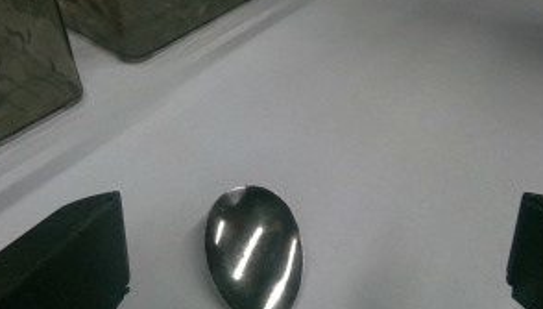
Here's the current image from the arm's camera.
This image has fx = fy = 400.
> Is the surface at (187, 173) less than 7 centimetres away from where the picture was taken?
[A] No [B] Yes
A
> What is the depth value of the surface at (309, 76)?
[A] 7.5 centimetres [B] 41.9 centimetres [C] 13.3 centimetres [D] 23.6 centimetres
D
> closest to cam between the surface at (178, 228) and the surface at (416, 54)?
[A] the surface at (178, 228) [B] the surface at (416, 54)
A
> How do the surface at (150, 73) and the surface at (503, 49) compare, which is closer to the camera?
[A] the surface at (150, 73) [B] the surface at (503, 49)
A
> At what distance from the camera does the surface at (506, 84) appear?
[A] 12.1 centimetres [B] 25.4 centimetres
B
> What's the as-the-crow-flies distance from the surface at (178, 228) to the surface at (150, 73)?
[A] 5.6 centimetres [B] 10.3 centimetres [C] 3.1 centimetres
B
